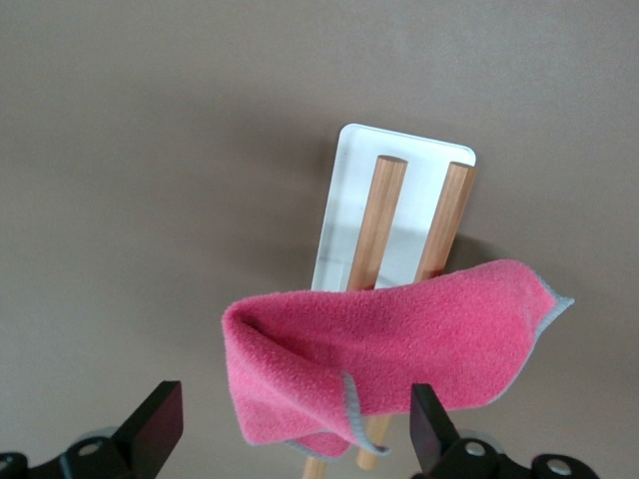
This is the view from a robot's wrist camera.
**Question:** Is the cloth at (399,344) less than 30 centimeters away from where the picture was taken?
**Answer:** yes

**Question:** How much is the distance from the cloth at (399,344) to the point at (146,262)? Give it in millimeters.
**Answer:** The segment joining the cloth at (399,344) and the point at (146,262) has a length of 271 millimeters.

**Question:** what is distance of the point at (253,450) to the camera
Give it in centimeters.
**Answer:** Looking through the camera, the point at (253,450) is about 45.5 centimeters away.

